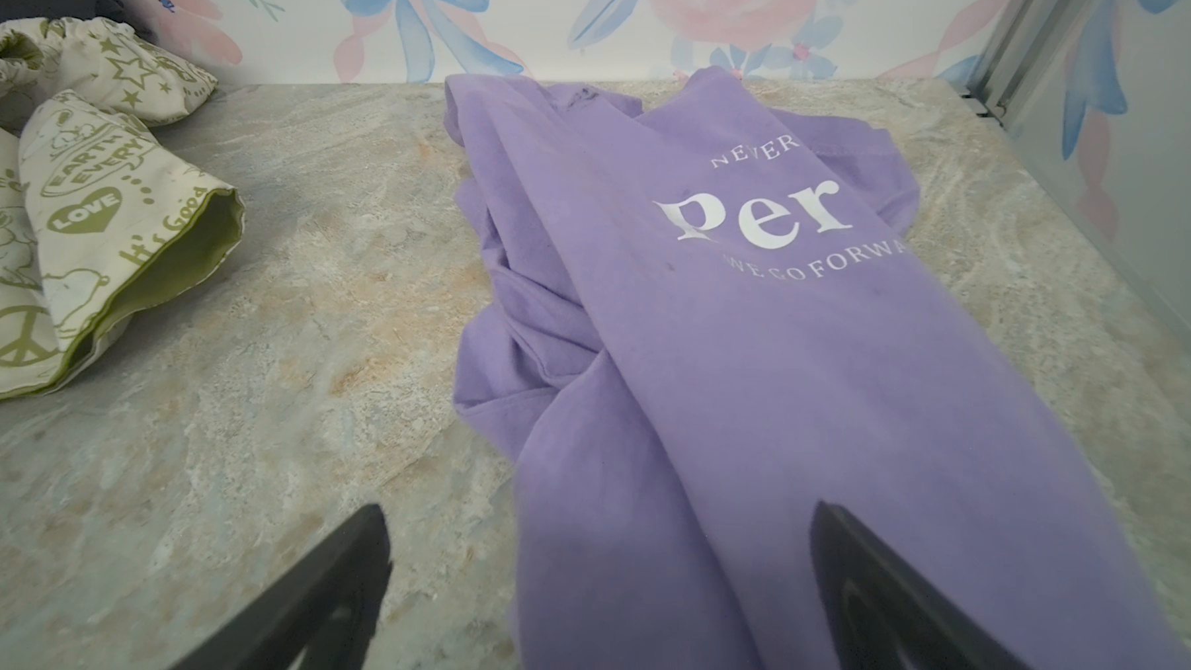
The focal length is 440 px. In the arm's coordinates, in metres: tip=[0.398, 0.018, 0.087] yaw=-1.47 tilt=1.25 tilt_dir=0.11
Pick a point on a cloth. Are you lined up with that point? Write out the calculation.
Cloth: at (721, 360)
Where the gripper would land if lowered vertically: (600, 559)
Error right in the picture ≈ 0.039 m
Error up in the picture ≈ 0.050 m
Picture right, in the arm's axes = (cos(yaw), sin(yaw)) = (cos(-1.47), sin(-1.47)) = (0.101, -0.995)
Picture up, in the arm's axes = (-sin(yaw), cos(yaw)) = (0.995, 0.101)
Move = error right · picture right + error up · picture up = 0.039 · (0.101, -0.995) + 0.050 · (0.995, 0.101) = (0.054, -0.034) m
New position = tip + move = (0.398, 0.018) + (0.054, -0.034) = (0.452, -0.016) m
Distance to move = √(0.054² + (-0.034)²) = 0.064 m
Lined up (within 0.02 m)? 0.064 ≥ 0.02, so no
